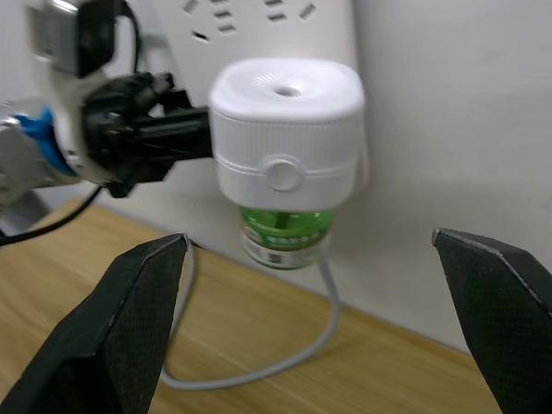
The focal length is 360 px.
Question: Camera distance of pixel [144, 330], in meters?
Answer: 0.073 m.

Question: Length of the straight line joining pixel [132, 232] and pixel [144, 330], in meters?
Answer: 0.487 m.

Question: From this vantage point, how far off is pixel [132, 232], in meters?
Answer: 0.525 m.

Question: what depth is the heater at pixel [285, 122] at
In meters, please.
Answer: 0.114 m.

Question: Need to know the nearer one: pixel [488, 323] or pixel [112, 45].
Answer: Pixel [488, 323].

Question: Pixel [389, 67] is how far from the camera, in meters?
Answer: 0.194 m.

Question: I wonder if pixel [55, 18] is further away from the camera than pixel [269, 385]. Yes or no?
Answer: No.

